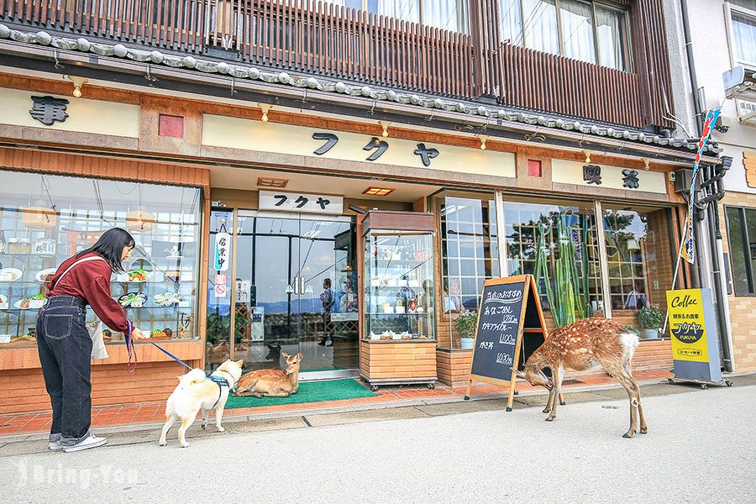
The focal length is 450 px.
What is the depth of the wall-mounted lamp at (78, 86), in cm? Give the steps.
Edges: (77, 77), (77, 98)
True size ≈ 24.1 cm
Apparent size = 98 - 77 = 21 px
Depth = focal length · true size / apparent size = 450 · 24.1 / 21 = 516.4 cm
